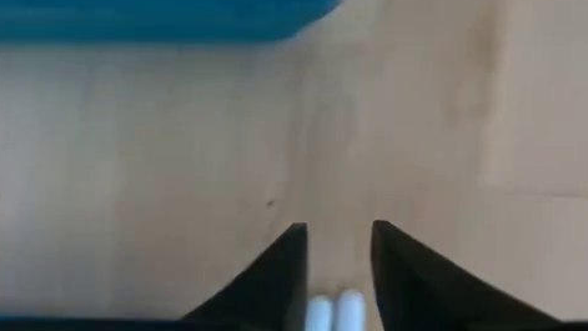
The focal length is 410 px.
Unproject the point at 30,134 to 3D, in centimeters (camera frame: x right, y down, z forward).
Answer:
(-9.3, -1.1, 14.3)

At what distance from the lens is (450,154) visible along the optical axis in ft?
0.485

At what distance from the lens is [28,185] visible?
144mm

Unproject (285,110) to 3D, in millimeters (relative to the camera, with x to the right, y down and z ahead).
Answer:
(-3, -20, 145)

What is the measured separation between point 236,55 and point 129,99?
0.134 ft

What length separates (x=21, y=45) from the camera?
0.462ft

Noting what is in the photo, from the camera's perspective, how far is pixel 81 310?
14.8cm

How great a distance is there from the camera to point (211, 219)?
147 millimetres

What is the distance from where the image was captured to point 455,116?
0.147 metres

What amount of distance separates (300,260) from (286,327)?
0.071ft

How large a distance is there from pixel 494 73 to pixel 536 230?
0.199 ft

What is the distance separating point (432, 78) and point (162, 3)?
9.9 cm

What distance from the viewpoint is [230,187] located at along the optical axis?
0.147m

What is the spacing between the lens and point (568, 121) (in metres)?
0.148

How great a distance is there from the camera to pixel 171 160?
145 millimetres

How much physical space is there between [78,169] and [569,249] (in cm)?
18.4

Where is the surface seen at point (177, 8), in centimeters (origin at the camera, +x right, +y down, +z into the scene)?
(-4.0, -5.5, 14.1)
